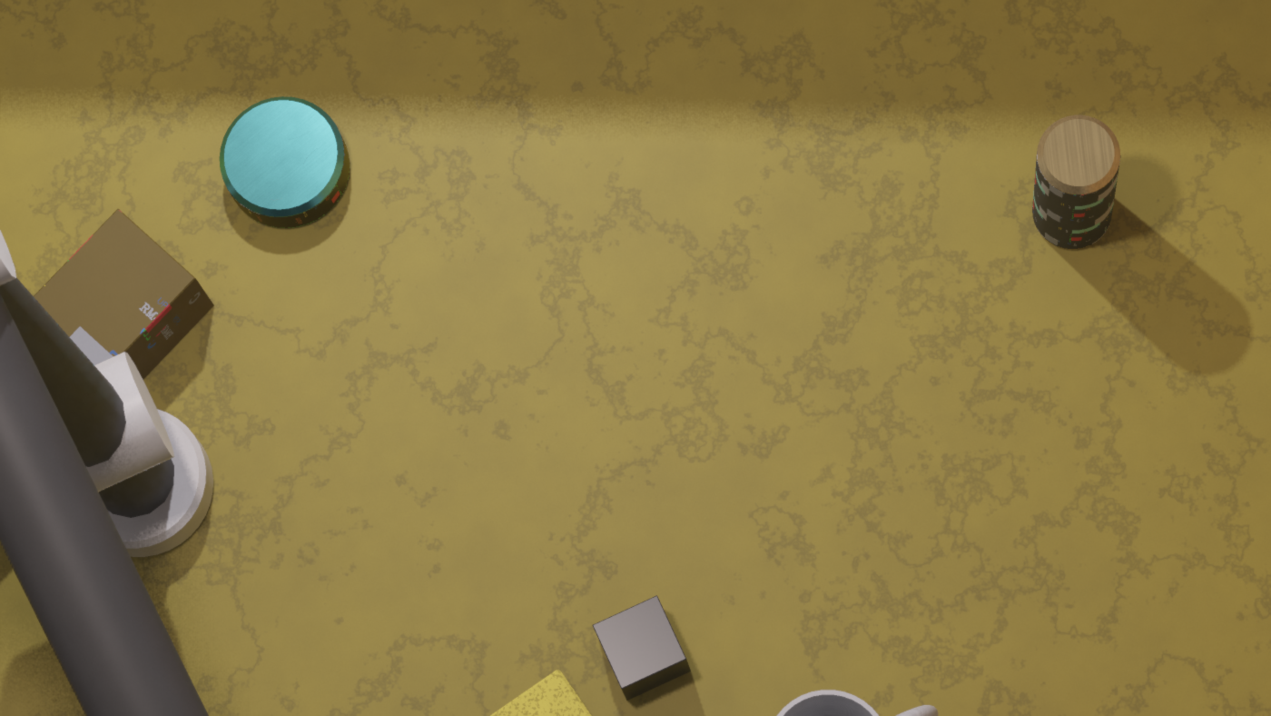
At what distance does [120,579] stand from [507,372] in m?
0.642

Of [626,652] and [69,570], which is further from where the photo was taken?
[626,652]

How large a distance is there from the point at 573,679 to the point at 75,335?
1.306 ft

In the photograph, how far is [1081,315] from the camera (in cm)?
258.2

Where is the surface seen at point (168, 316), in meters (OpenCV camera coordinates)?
(-0.309, -0.027, 2.573)

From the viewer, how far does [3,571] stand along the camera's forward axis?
259.4cm

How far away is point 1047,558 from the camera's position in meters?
2.543

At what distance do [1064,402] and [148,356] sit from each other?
61.1 centimetres

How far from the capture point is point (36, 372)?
2.004 meters

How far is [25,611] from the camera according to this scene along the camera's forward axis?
2586mm

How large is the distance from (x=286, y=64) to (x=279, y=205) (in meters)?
0.117

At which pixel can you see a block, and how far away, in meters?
(642, 648), 2.501 meters

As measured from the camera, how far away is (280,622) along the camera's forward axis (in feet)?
8.435

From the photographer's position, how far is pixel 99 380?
2.335 metres

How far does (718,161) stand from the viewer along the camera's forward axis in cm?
262.8

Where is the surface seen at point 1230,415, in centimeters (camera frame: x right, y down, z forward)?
(39.2, 3.8, 255.7)

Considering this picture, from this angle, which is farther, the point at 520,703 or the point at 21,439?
the point at 520,703

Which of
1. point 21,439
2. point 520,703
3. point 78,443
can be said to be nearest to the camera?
point 21,439
